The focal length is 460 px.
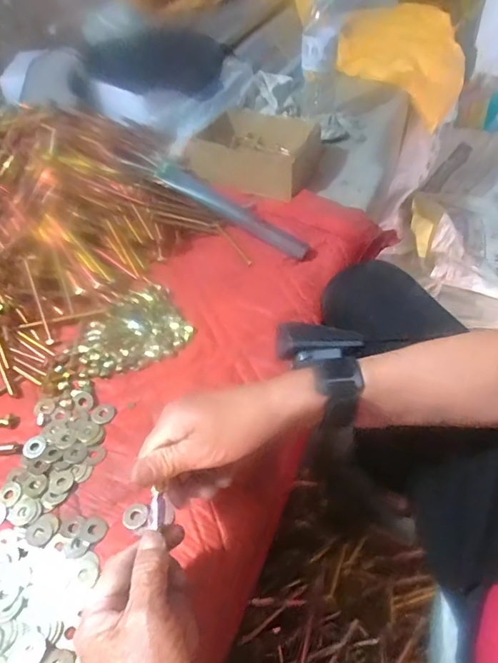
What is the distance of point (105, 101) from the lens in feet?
2.92

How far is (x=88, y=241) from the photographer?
609mm

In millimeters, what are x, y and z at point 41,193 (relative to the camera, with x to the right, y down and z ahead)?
(-276, -184, 606)

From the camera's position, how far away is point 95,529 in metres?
0.39

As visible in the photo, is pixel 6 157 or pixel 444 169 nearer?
pixel 6 157

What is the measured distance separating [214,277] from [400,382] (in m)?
0.33

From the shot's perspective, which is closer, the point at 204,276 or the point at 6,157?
the point at 204,276

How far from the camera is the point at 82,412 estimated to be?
0.47m

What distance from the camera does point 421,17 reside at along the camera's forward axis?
1117 millimetres

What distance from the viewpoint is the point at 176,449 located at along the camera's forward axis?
0.33 m

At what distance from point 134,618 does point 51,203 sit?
0.52 meters

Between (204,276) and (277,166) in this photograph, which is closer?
(204,276)

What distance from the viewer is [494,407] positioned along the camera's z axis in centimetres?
33.6

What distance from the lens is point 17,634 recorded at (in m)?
0.34

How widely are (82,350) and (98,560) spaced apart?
0.23 meters

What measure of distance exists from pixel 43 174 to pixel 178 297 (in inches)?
9.88

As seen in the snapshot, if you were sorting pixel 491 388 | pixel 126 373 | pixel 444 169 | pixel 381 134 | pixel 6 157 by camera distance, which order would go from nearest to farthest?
pixel 491 388 < pixel 126 373 < pixel 6 157 < pixel 381 134 < pixel 444 169

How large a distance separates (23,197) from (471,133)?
59.21 inches

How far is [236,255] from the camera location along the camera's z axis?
625 millimetres

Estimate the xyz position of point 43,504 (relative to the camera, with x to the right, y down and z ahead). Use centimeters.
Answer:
(-17.9, 15.2, 40.3)

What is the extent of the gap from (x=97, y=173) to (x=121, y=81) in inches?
15.86

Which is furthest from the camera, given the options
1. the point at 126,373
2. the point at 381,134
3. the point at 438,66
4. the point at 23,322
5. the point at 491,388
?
the point at 438,66

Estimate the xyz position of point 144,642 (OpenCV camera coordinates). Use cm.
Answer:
(-5.7, 16.9, 25.1)
